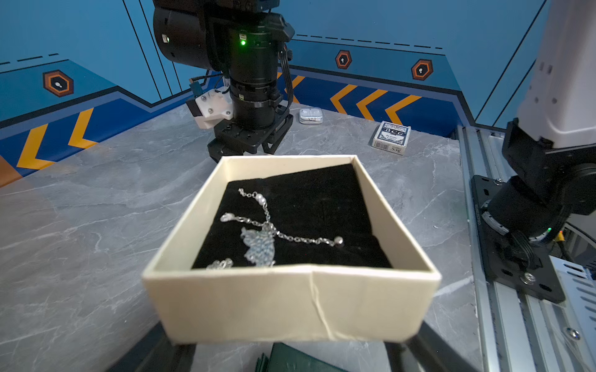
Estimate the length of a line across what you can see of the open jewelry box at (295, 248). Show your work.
Physical size ≈ 8.1 cm
Edges: (159, 250), (421, 248)
Size in the image = √((421 - 159)² + (250 - 248)²) = 262 px
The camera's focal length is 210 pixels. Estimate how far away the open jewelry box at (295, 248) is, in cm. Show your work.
Distance = focal length × physical size / size in the image = 210 × 8.1 / 262 = 6.5 cm
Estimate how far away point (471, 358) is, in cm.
20.0
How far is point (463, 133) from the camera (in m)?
0.502
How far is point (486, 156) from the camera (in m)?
0.437
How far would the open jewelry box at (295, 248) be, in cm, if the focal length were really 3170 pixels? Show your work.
Distance = focal length × physical size / size in the image = 3170 × 8.1 / 262 = 98.0 cm
